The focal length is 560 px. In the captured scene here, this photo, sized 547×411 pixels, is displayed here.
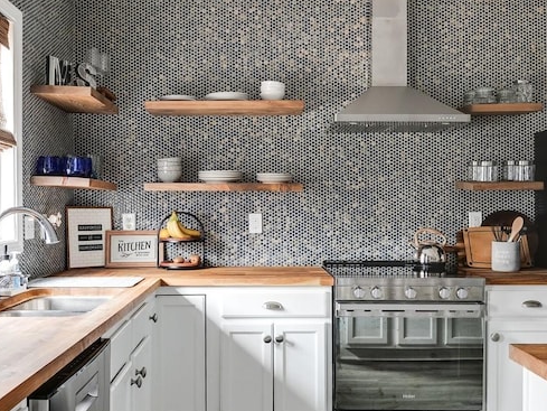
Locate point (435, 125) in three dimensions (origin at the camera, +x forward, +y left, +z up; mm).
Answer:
(3217, -926, 454)

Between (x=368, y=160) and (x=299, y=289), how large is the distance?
3.45 ft

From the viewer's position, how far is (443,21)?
3.51m

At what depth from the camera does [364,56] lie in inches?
137

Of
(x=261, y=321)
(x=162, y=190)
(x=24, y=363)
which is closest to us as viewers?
(x=24, y=363)

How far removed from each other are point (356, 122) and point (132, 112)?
138cm

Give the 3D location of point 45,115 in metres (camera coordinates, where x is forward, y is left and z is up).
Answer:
(2.97, 1.21, 0.47)

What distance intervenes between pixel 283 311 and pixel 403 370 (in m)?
0.66

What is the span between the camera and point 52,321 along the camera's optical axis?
180 cm

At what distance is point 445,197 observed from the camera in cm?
350

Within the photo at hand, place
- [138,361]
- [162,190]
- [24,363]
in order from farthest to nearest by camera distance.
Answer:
[162,190] → [138,361] → [24,363]

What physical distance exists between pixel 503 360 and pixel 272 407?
3.99ft

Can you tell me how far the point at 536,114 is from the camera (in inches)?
139

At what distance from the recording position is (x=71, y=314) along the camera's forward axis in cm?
222

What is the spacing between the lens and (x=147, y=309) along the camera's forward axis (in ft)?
8.60

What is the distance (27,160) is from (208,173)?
971 mm

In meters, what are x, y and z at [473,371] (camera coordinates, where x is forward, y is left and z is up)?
(2.83, -1.01, -0.84)

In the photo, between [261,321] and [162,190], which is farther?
[162,190]

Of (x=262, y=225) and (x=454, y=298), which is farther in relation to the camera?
(x=262, y=225)

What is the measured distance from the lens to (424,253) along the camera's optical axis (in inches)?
123

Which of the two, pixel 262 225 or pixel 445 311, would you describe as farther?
pixel 262 225

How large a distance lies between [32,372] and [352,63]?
9.07 feet

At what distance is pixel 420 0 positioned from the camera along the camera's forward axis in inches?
138
